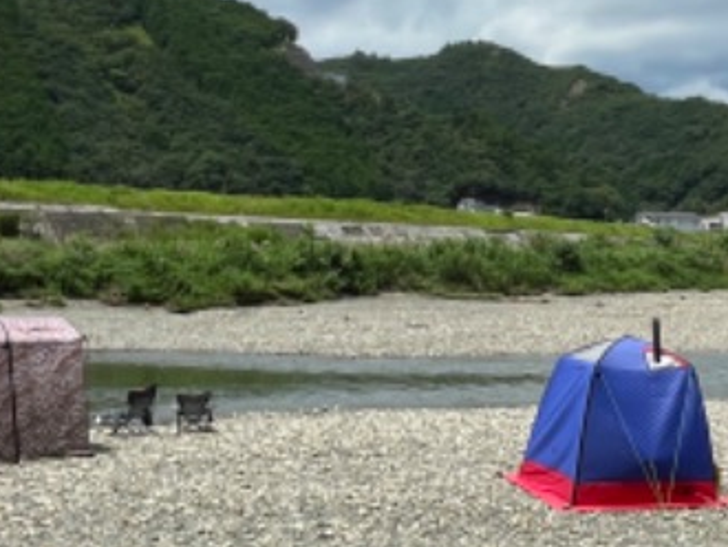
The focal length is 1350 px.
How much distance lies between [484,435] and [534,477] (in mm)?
4470

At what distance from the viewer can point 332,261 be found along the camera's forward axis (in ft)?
235

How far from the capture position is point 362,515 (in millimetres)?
19387

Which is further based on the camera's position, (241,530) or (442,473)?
(442,473)

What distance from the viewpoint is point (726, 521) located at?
65.5ft

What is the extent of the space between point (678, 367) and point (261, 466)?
6.90 meters

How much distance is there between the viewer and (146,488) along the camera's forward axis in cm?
2077

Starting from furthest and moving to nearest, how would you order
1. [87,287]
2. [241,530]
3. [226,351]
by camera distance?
[87,287] → [226,351] → [241,530]

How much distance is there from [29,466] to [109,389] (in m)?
15.5

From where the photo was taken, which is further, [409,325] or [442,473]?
[409,325]

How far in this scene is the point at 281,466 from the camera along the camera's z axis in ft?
72.9

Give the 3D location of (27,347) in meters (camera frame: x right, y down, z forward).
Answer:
(-5.69, 1.27, 24.41)

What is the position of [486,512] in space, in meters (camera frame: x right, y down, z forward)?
(1.80, 3.52, 19.85)

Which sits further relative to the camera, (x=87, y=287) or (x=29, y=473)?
(x=87, y=287)

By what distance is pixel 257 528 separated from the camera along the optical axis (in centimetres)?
1853

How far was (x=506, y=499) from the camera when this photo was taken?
2062cm

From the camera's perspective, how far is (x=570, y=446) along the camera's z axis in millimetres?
21141

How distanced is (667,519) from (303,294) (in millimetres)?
48785

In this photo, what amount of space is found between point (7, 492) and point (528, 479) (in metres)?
7.88

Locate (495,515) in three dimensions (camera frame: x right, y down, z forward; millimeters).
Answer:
(1928, 3550, 19820)

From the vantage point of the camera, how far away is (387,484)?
21149 millimetres

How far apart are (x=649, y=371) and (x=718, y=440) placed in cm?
558

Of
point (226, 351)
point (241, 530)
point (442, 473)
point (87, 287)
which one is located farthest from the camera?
point (87, 287)
